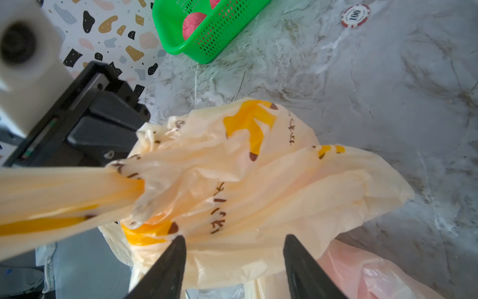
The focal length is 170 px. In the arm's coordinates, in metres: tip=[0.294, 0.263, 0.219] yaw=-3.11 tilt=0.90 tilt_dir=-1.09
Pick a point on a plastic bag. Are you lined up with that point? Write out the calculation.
Plastic bag: pixel (367, 276)
Where the gripper would land if lowered vertically: (298, 221)
Offset right in the picture ≈ 0.070 m
Offset up in the picture ≈ -0.038 m
Picture right, in the arm's axes = (cos(yaw), sin(yaw)) = (cos(-3.11), sin(-3.11)) = (-1.000, -0.032)
Picture up, in the arm's axes = (-sin(yaw), cos(yaw)) = (0.032, -1.000)
Move = offset right × picture right + offset up × picture up = 0.070 × (-1.000, -0.032) + (-0.038) × (0.032, -1.000) = (-0.071, 0.036) m
Target = tip + move = (0.294, 0.263) + (-0.071, 0.036) = (0.223, 0.299) m
Distance to move = √((-0.071)² + 0.036²) = 0.080 m
Lined up (within 0.02 m)? 0.080 ≥ 0.02, so no
